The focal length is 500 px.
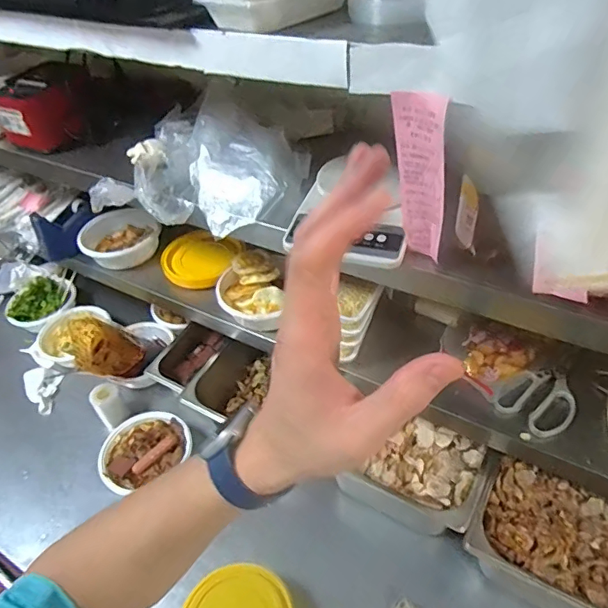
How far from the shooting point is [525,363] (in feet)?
2.542

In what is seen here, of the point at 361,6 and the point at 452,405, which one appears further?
the point at 452,405

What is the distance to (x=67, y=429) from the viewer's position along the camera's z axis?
3.611 feet

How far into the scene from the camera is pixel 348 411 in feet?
0.765

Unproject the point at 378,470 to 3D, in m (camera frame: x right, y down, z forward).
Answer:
(0.126, 0.282, 0.839)

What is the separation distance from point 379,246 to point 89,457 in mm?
818

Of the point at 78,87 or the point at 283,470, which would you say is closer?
the point at 283,470

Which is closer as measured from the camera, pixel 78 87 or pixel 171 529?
pixel 171 529

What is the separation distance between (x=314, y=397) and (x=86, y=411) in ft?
3.391

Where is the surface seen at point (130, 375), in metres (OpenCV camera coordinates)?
(-0.382, 0.157, 1.093)

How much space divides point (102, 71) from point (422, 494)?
3.648 feet

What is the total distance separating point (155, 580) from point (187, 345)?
2.618 feet

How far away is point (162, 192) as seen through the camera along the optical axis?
0.772 m

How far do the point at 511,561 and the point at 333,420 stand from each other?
0.616 metres

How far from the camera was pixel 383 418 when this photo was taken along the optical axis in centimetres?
22.4

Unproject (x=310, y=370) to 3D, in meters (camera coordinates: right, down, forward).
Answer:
(0.003, 0.031, 0.230)

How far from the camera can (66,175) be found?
121.9 centimetres

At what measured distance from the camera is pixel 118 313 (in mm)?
1423

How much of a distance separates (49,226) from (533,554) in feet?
3.694

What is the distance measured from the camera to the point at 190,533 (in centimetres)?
32.2

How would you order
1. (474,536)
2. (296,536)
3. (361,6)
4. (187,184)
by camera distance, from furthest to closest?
(296,536) → (187,184) → (474,536) → (361,6)

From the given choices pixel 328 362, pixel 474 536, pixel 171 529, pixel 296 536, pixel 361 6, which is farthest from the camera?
pixel 296 536

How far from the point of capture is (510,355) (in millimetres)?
776
